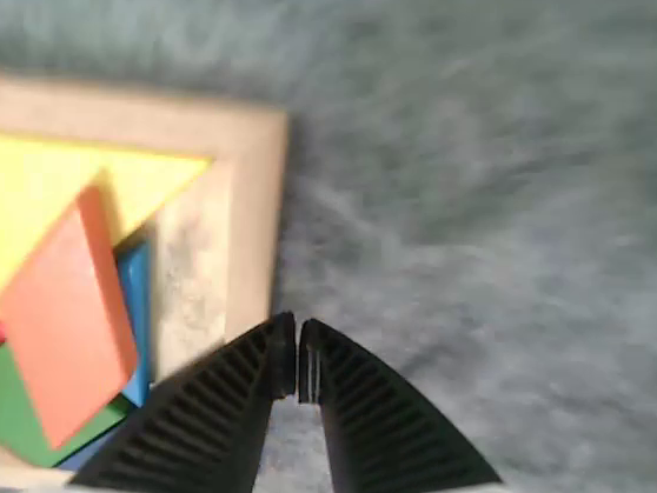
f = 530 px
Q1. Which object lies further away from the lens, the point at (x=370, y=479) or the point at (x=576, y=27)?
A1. the point at (x=576, y=27)

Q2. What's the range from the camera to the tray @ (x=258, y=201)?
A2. about 11.8 cm

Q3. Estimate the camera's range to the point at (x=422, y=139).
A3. about 11.7 cm

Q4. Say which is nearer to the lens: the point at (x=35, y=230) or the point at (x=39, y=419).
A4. the point at (x=35, y=230)

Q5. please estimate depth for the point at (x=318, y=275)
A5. about 13.4 cm

